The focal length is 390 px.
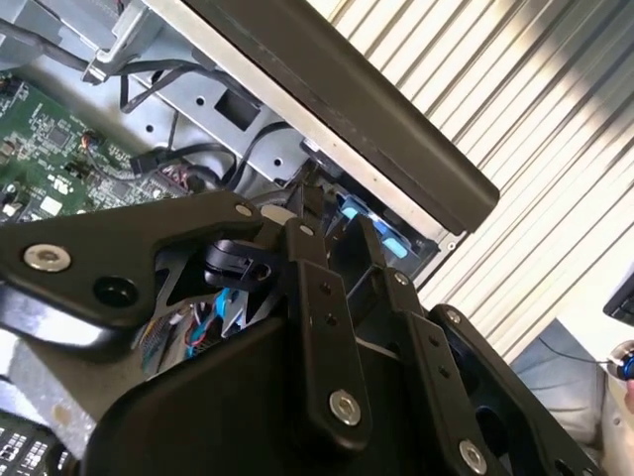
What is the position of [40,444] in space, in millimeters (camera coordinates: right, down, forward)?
(-265, 199, 373)

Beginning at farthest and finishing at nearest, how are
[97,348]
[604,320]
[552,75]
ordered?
[604,320], [552,75], [97,348]

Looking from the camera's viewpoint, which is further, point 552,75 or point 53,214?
point 552,75

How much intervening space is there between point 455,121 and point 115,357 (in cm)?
37.1

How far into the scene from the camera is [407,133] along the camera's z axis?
196mm

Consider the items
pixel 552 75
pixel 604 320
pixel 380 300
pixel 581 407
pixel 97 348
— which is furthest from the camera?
pixel 581 407

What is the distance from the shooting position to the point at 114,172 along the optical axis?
1.056ft

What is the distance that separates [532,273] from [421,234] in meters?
0.29

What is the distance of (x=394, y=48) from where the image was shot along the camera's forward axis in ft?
1.11

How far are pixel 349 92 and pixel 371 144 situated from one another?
1.08 inches

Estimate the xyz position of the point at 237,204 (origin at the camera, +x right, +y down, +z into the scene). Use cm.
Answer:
(-2.2, -0.9, 10.9)

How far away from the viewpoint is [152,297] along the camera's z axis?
0.222 feet

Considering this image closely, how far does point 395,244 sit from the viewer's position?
22.6cm

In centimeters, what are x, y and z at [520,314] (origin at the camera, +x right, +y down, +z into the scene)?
(24.1, 9.2, 45.8)

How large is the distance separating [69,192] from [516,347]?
1.649 ft

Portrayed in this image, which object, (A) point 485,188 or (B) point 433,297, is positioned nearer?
(A) point 485,188

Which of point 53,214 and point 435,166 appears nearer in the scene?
point 435,166

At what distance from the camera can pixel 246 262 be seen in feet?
0.35

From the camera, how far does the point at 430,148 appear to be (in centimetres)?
20.1

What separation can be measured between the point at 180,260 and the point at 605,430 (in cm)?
81.3

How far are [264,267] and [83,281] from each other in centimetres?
5.2

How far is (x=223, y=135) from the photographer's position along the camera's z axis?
0.25m

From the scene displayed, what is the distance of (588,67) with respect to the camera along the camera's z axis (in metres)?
0.37
